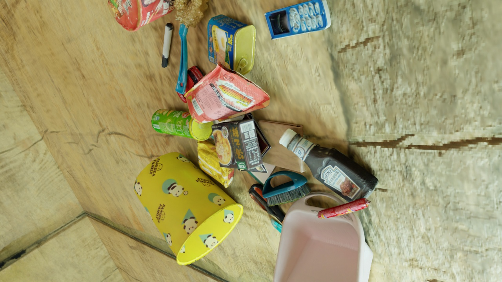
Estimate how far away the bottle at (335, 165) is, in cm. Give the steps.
Edges: (283, 132), (370, 195)
Actual size ≈ 20.4 cm
Size in pixels = sqrt((370 - 283)^2 + (195 - 132)^2) = 107 px
Focal length ≈ 360 px
Distance = focal length * actual size / size in pixels = 360 * 20.4 / 107 = 68.6 cm
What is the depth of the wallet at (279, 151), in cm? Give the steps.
Edges: (281, 122), (281, 167)
Actual size ≈ 9.8 cm
Size in pixels = 167 - 122 = 45 px
Distance = focal length * actual size / size in pixels = 360 * 9.8 / 45 = 78.4 cm
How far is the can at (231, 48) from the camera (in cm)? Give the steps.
Edges: (230, 17), (231, 69)
Actual size ≈ 10.3 cm
Size in pixels = sqrt((231 - 230)^2 + (69 - 17)^2) = 52 px
Distance = focal length * actual size / size in pixels = 360 * 10.3 / 52 = 71.3 cm
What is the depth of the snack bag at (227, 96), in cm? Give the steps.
Edges: (198, 122), (245, 77)
Actual size ≈ 13.7 cm
Size in pixels = sqrt((245 - 198)^2 + (122 - 77)^2) = 65 px
Distance = focal length * actual size / size in pixels = 360 * 13.7 / 65 = 75.9 cm
